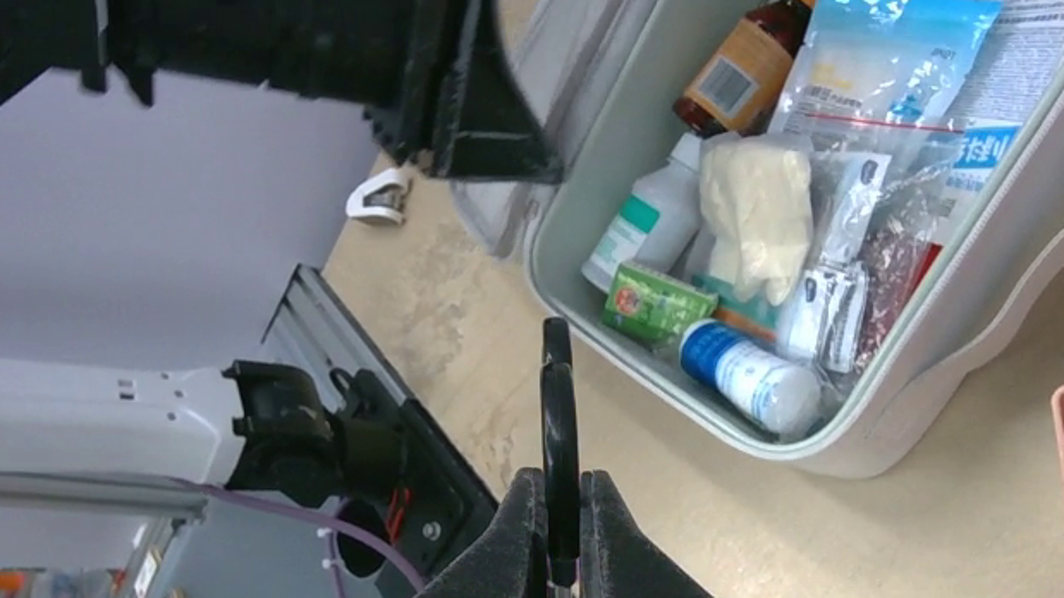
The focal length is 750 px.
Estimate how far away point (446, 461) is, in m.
0.564
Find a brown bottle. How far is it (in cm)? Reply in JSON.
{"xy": [734, 88], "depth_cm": 39.5}
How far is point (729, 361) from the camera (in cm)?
34.6
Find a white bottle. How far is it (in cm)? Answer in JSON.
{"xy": [659, 217], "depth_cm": 41.5}
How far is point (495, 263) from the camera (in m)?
0.581
